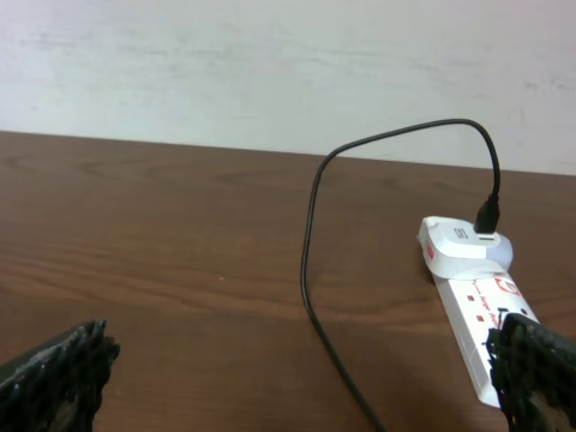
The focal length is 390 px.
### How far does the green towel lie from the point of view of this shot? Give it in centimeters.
I don't see any green towel in this image.

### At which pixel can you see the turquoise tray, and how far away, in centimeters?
This image doesn't seem to have a turquoise tray in it.

